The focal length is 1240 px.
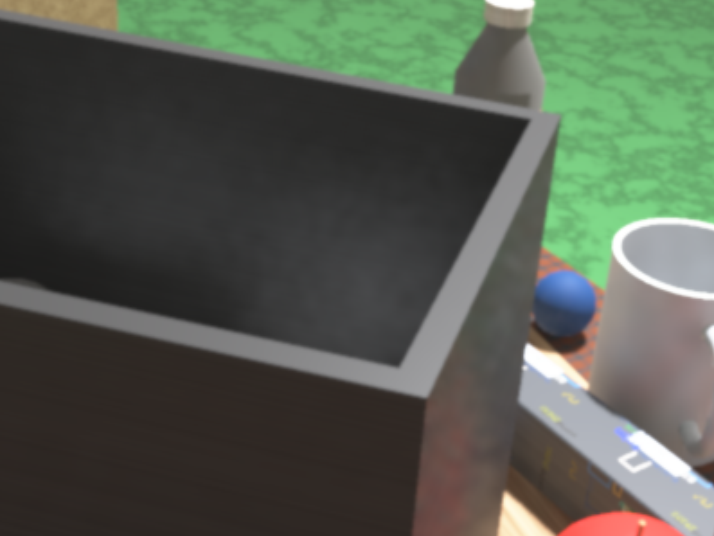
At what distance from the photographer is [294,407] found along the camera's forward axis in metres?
0.317

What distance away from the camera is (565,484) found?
23.51 inches

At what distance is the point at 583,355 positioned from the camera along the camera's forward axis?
73.1cm

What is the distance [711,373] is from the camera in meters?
0.611

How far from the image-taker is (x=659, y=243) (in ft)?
2.180

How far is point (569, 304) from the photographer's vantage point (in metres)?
0.722

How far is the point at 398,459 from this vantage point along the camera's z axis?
0.314 m

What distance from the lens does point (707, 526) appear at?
0.539 meters
